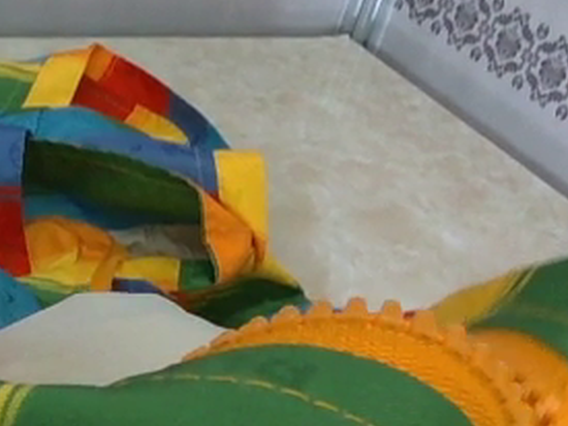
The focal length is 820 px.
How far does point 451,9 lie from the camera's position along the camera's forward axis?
87.6 centimetres

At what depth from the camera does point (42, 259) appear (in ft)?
1.306

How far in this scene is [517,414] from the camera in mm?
83

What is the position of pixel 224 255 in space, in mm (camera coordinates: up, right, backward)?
(-21, -28, -391)

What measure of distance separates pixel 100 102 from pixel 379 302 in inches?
9.04

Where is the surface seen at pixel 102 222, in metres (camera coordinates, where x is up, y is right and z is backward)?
(-0.006, -0.092, -0.431)

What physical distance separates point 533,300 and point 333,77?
0.693 metres

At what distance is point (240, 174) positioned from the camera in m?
0.423

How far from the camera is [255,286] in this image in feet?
1.433

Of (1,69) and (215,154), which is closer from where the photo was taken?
(215,154)

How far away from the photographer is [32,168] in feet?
1.385

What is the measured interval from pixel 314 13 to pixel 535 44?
0.247 m

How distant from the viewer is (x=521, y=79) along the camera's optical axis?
2.693 ft

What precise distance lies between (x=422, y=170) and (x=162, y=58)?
24.1cm

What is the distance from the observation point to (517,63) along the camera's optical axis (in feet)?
2.699

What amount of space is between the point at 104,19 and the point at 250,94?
15.6 cm

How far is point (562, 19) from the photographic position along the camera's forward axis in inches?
30.65

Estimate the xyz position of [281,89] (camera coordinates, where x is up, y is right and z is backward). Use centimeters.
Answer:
(10.8, 0.0, -74.0)

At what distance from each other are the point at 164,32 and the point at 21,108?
0.325m

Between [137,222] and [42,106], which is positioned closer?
[137,222]
